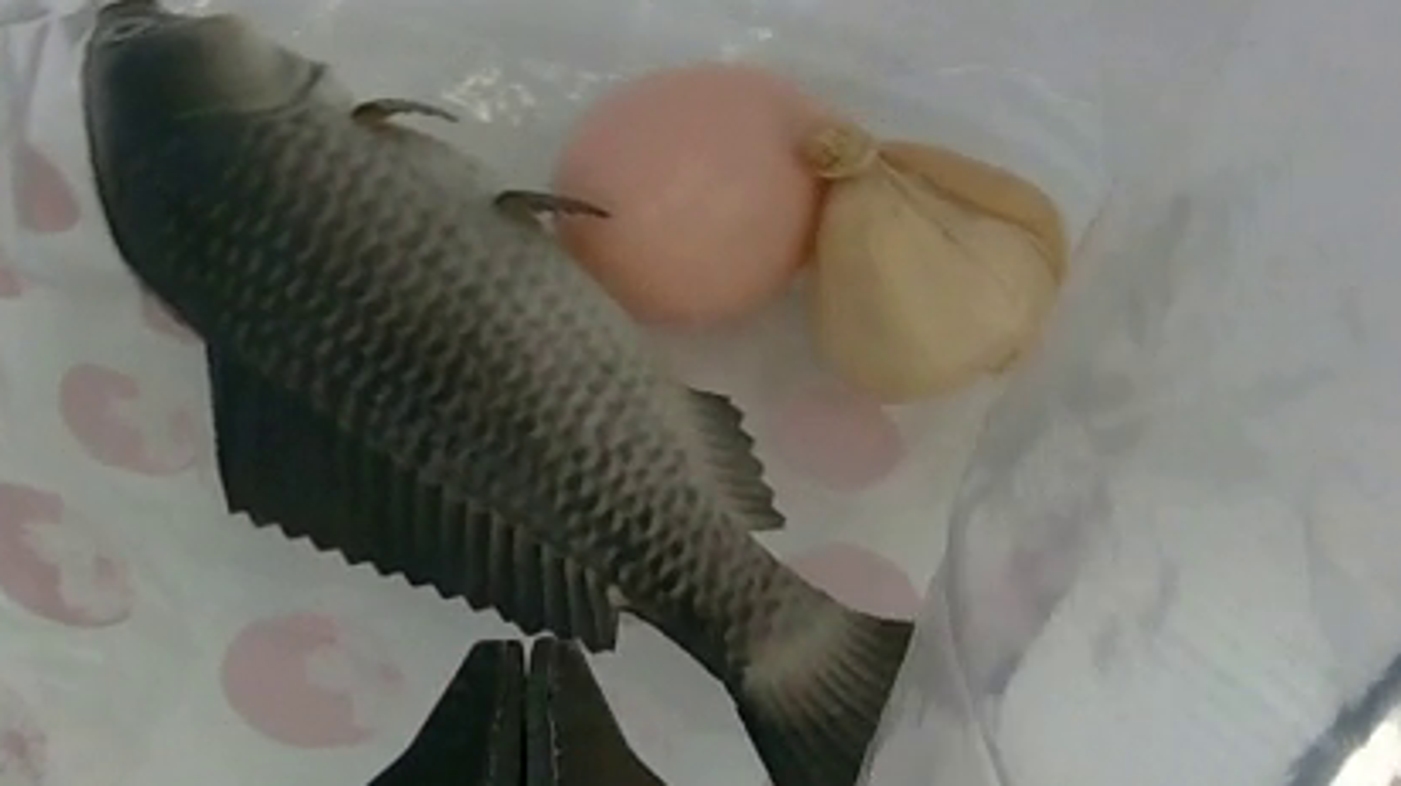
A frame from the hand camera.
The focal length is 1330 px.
> Is the measured width of the pink ball above 100 millimetres? Return a boolean.
false
> hey, in this photo is the pink ball on the left or right side of the fish?
right
> With respect to the fish, does the pink ball appear down or up in the frame?
up
